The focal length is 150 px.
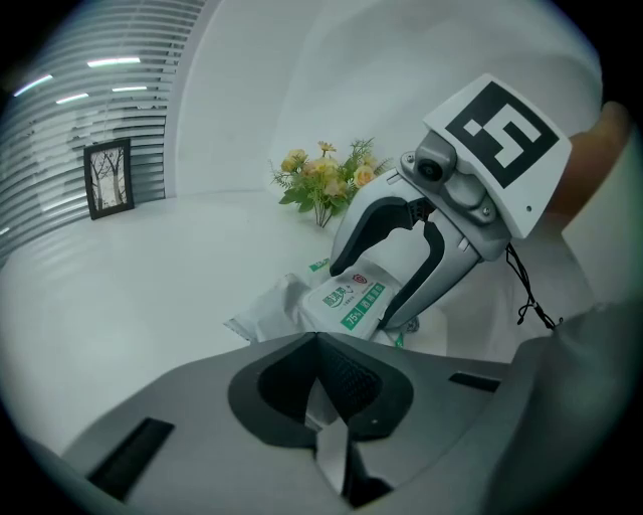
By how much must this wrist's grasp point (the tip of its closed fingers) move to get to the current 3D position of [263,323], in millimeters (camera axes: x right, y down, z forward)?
(-56, 2, 7)

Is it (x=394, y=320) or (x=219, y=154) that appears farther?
(x=219, y=154)

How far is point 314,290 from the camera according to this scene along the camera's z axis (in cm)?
14.9

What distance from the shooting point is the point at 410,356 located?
5.9 centimetres

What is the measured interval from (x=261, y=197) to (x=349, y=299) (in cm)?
42.1

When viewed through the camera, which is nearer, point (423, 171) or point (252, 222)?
point (423, 171)

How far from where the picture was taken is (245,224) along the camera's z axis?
285 mm

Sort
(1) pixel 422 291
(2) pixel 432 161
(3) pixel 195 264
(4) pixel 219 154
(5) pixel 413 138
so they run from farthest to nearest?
(4) pixel 219 154, (5) pixel 413 138, (3) pixel 195 264, (1) pixel 422 291, (2) pixel 432 161

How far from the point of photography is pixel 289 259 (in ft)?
0.784

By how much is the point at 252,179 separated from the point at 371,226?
19.20 inches

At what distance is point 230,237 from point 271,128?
0.412 metres

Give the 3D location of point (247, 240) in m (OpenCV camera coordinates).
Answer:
(-0.126, -0.029, 0.244)

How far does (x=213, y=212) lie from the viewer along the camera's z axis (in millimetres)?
287

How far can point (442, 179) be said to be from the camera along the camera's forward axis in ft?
0.266

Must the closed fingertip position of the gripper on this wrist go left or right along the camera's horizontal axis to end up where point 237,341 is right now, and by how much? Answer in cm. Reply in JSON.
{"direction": "left", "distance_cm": 8.5}

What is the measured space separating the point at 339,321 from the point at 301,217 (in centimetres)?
30.6

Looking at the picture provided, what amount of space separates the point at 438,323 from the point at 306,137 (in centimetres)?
51.3

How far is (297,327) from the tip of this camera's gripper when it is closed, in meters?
0.032

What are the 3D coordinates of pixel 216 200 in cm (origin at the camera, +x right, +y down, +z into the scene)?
(-27.6, -15.1, 34.0)

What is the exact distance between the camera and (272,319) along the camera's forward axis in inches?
4.74

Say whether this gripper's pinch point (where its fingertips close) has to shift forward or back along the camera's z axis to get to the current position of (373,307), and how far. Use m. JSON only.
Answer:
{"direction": "forward", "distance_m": 0.028}

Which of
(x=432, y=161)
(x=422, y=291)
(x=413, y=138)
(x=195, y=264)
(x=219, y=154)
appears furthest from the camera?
(x=219, y=154)

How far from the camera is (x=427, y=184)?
92 mm

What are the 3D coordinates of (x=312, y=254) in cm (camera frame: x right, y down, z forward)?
(-1.5, -0.5, 26.6)

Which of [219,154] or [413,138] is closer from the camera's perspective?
[413,138]

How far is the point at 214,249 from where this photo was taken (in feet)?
0.663

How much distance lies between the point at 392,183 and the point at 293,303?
13.7 centimetres
